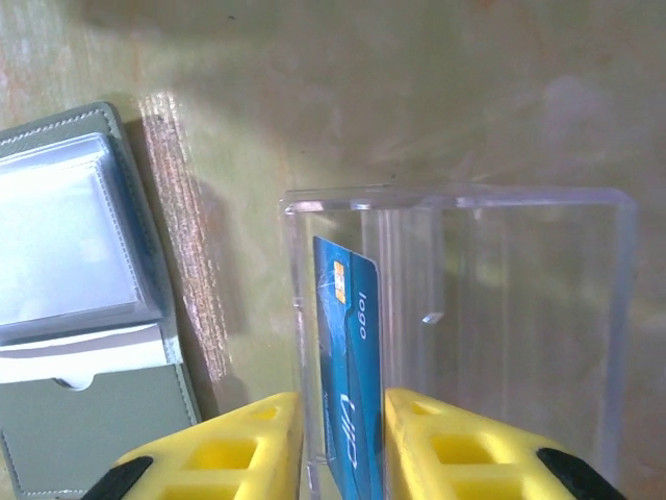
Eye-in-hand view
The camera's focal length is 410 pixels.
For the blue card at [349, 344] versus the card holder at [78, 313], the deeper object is the card holder.
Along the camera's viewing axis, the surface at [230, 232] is 15 cm out.
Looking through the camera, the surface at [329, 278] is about 10 cm away.
